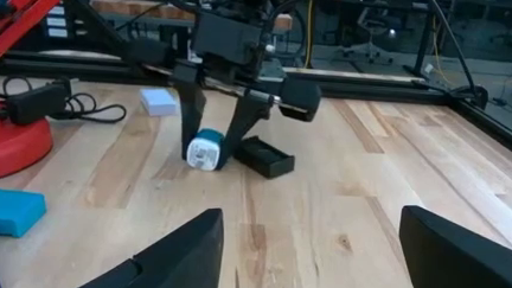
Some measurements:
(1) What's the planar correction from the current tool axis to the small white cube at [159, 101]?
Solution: Move 17.2 cm left and 4.3 cm down.
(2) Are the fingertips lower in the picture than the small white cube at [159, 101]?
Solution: Yes.
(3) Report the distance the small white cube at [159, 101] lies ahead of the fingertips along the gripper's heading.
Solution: Something like 39.3 cm.
